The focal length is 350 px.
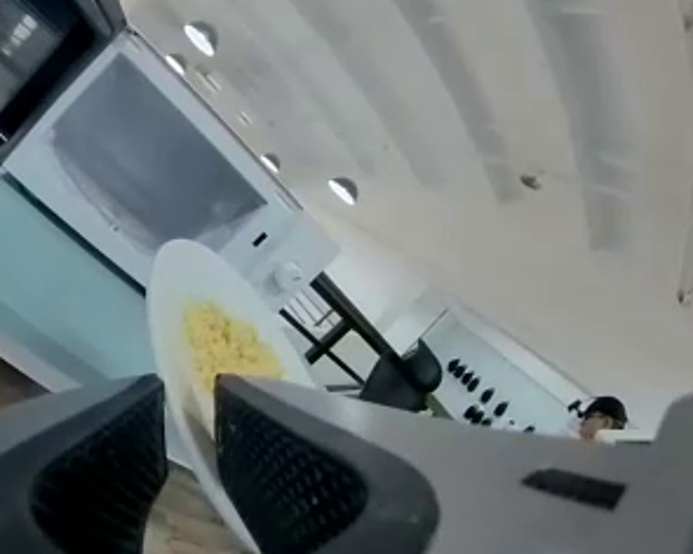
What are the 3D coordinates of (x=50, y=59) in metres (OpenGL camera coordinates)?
(-0.269, 0.209, -0.215)

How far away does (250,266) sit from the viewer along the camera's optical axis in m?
0.495

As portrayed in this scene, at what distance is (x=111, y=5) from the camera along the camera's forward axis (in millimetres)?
210

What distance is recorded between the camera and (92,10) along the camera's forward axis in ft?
0.629

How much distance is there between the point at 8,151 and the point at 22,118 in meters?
0.053

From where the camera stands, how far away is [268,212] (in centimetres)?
48.6

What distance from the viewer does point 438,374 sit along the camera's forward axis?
2.014m

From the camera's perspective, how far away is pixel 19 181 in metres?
0.301

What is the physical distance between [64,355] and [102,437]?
0.816 feet

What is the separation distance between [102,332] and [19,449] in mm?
321

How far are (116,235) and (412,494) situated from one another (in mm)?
459

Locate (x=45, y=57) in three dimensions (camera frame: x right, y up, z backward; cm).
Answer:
(-26.7, 20.6, -20.7)

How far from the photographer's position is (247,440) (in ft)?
0.333

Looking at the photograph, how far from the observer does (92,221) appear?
0.369 m

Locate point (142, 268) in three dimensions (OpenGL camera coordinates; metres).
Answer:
(-0.273, 0.003, -0.433)

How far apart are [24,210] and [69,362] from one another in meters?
0.218

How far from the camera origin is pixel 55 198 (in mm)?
327
